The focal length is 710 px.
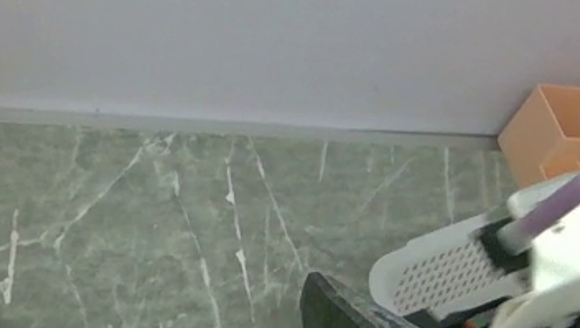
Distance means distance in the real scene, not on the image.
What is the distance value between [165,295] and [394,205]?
288mm

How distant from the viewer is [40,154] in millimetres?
712

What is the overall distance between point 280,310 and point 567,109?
42.9 cm

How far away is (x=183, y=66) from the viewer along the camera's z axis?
0.757 meters

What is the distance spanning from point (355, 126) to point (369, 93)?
5.0 cm

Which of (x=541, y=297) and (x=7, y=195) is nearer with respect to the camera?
(x=541, y=297)

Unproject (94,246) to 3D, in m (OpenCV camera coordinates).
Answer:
(-0.186, 0.079, 0.661)

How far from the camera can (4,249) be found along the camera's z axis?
62.7 cm

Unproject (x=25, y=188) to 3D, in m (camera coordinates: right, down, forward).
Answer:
(-0.264, 0.024, 0.679)

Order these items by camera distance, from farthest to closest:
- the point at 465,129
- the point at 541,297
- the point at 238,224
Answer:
the point at 465,129 > the point at 238,224 > the point at 541,297

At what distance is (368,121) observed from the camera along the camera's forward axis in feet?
2.903

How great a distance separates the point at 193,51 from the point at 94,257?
0.240m

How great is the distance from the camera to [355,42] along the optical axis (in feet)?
2.566

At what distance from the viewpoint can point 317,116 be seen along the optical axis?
33.85 inches

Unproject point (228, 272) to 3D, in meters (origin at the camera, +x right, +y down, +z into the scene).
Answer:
(-0.061, 0.105, 0.688)

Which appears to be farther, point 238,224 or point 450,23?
point 450,23

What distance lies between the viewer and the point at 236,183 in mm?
768

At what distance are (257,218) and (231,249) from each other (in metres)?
0.052

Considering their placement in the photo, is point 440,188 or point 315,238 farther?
point 440,188

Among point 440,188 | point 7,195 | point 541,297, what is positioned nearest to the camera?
point 541,297

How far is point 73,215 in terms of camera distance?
676 mm

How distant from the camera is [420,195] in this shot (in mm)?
836

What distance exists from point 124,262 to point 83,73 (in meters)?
0.214
